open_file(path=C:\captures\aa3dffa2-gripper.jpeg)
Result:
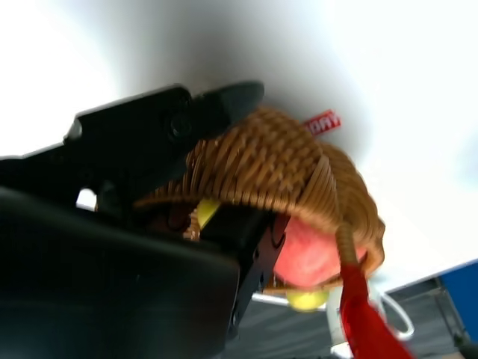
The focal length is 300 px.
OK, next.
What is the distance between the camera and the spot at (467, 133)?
26cm
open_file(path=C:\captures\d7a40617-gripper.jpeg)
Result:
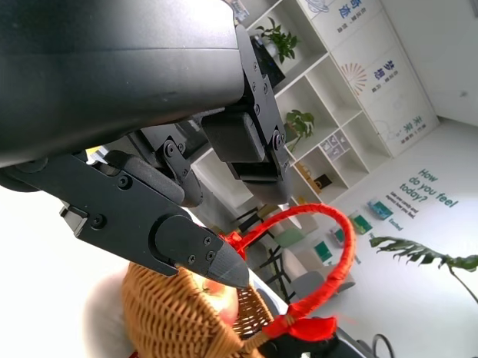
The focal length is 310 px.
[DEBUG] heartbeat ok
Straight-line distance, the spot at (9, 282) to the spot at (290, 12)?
393cm
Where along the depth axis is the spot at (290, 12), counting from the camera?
352cm
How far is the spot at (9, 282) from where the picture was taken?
23cm
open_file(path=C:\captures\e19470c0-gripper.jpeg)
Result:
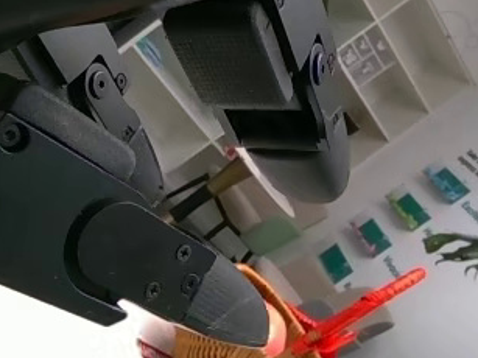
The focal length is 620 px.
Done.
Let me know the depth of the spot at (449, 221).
346cm
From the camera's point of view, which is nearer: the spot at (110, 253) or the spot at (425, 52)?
the spot at (110, 253)
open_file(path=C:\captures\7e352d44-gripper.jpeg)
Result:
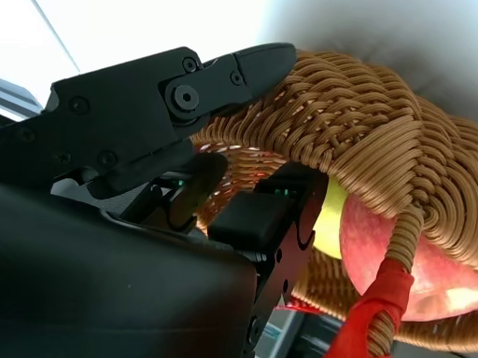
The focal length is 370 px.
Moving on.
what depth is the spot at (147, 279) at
7cm
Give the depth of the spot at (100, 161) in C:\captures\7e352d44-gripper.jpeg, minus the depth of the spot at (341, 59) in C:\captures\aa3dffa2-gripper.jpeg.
-12cm
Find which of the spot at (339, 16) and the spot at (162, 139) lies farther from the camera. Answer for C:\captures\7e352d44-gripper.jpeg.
the spot at (339, 16)
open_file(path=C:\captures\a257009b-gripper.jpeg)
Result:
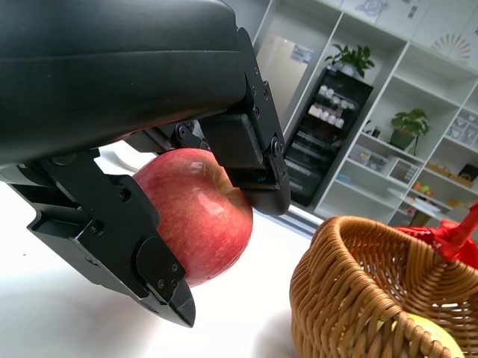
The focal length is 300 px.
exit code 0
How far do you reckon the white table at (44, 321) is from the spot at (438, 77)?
422cm
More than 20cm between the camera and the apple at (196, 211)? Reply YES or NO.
NO
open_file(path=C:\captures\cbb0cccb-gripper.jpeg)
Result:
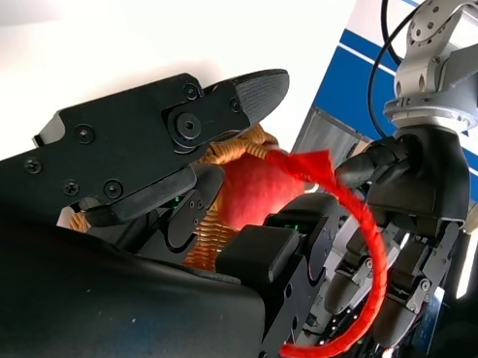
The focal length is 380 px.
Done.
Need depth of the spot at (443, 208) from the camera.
28cm
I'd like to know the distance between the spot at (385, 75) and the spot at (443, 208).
75cm
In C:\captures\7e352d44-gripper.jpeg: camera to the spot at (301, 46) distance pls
21cm
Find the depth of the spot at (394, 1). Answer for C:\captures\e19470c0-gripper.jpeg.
395cm
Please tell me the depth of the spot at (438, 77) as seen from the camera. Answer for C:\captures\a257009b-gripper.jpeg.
341cm
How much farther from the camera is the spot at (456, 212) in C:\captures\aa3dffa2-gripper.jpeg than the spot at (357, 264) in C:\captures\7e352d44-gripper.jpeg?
21cm
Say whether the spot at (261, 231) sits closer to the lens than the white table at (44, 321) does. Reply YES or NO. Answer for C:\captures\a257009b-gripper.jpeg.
NO
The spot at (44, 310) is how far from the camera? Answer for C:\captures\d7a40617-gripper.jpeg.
24cm
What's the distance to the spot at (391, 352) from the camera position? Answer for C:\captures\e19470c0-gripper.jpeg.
311cm
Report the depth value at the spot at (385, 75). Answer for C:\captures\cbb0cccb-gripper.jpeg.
94cm
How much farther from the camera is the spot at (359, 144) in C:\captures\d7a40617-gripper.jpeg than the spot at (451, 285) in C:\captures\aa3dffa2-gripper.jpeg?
347cm
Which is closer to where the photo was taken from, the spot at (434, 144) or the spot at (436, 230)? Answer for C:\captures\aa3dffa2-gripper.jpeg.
the spot at (434, 144)
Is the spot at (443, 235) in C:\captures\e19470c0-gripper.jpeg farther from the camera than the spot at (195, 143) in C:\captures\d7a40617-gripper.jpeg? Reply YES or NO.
NO
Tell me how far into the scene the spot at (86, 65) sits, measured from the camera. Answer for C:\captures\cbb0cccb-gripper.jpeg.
25cm
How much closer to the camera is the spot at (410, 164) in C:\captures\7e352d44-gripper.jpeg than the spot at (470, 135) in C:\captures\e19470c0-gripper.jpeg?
369cm
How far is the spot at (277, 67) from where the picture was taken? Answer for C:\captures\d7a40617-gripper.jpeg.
366cm
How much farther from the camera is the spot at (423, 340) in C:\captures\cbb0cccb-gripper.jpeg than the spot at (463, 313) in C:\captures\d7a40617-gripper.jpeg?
178cm
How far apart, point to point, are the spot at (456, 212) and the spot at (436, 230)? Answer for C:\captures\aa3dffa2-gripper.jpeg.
5cm
